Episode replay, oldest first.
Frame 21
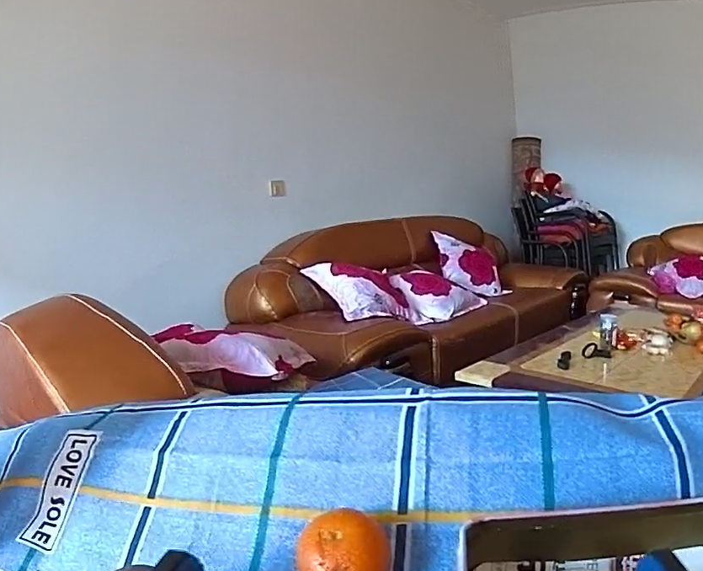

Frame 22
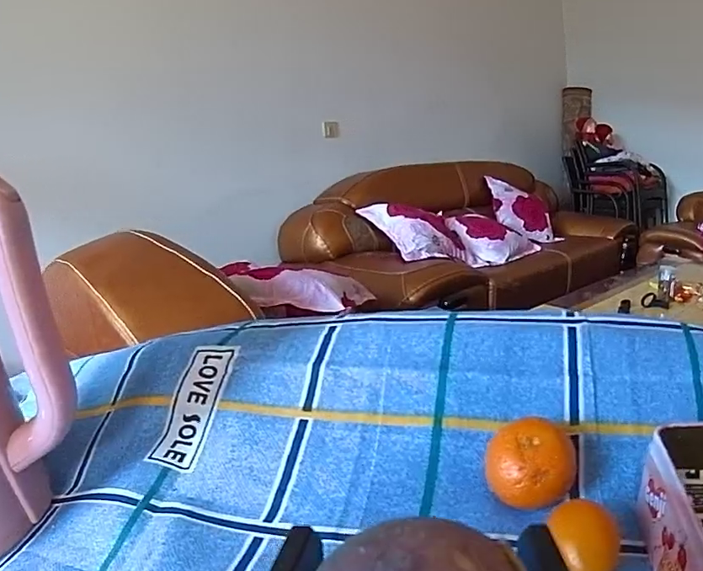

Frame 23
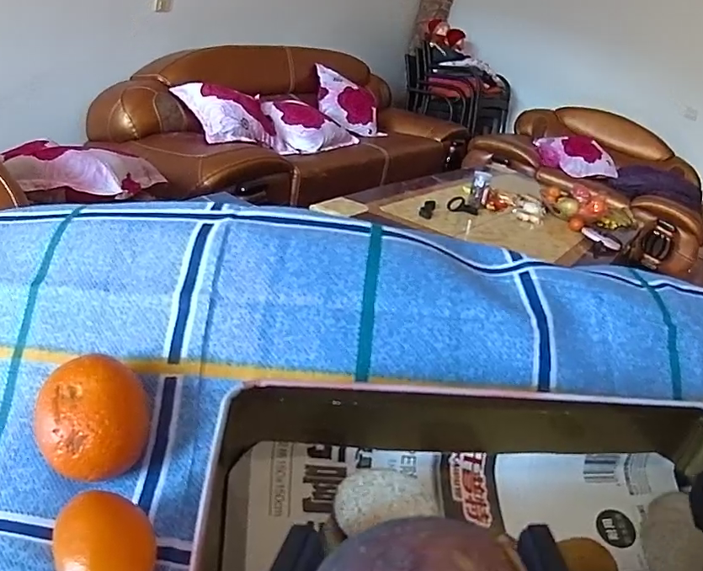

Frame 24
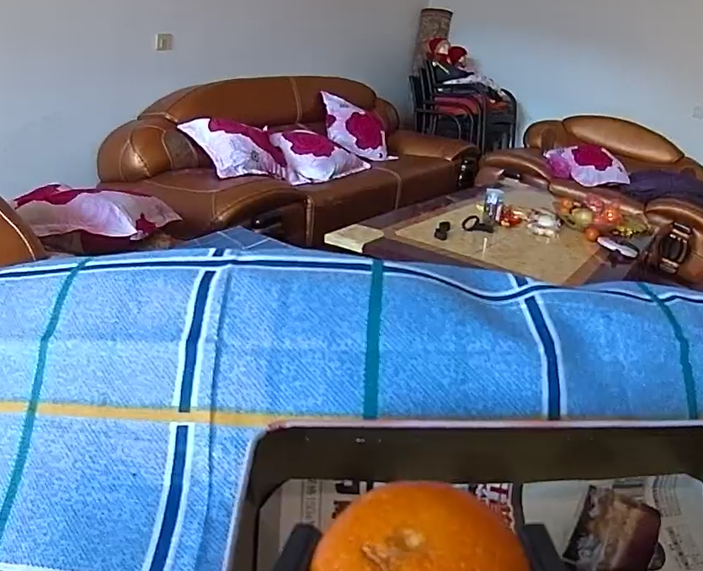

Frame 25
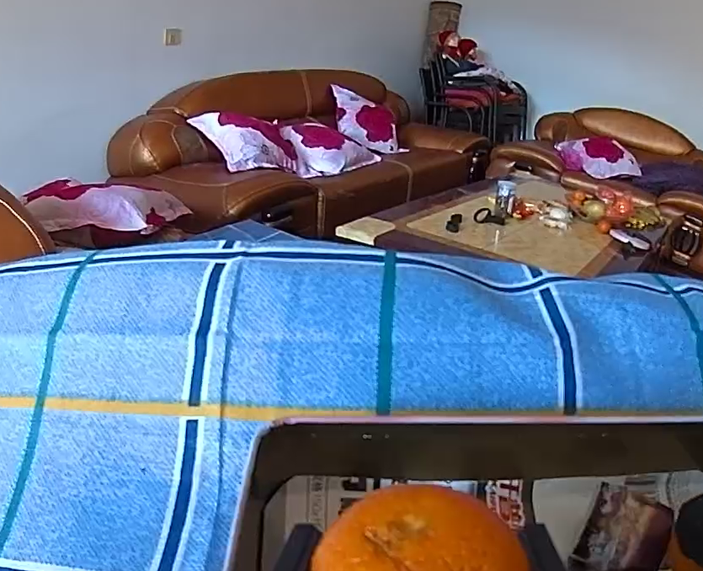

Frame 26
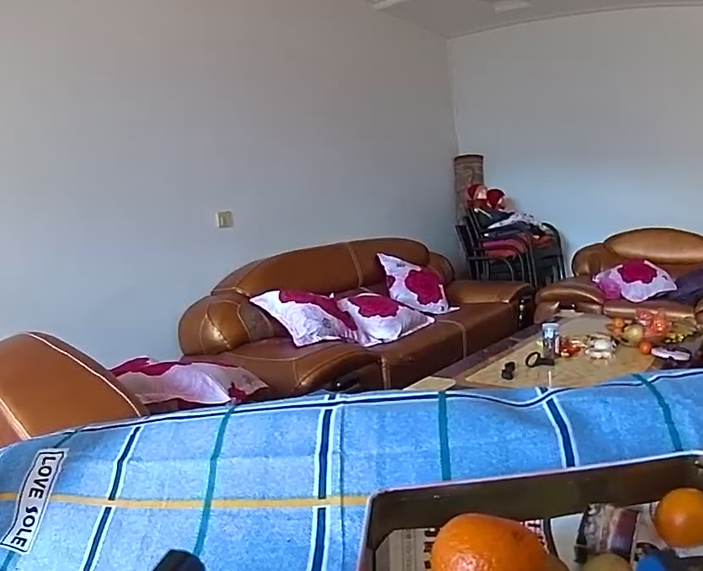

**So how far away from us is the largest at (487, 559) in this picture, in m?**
0.17 m

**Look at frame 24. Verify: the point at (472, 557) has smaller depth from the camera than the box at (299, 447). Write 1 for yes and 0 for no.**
1

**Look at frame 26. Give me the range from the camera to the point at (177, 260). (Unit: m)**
2.59 m

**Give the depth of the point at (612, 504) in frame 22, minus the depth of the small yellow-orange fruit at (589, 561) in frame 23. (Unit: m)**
0.09 m

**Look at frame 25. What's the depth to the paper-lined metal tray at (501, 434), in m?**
0.17 m

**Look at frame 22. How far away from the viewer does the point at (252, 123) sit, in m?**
2.45 m

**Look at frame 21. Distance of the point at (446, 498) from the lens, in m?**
0.25 m

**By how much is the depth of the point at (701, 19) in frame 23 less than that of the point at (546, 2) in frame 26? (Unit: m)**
0.74 m

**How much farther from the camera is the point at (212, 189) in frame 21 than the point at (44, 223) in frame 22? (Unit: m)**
0.65 m

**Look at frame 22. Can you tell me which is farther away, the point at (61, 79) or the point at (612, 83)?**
The point at (612, 83)

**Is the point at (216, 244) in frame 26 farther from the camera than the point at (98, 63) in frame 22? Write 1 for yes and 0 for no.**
1

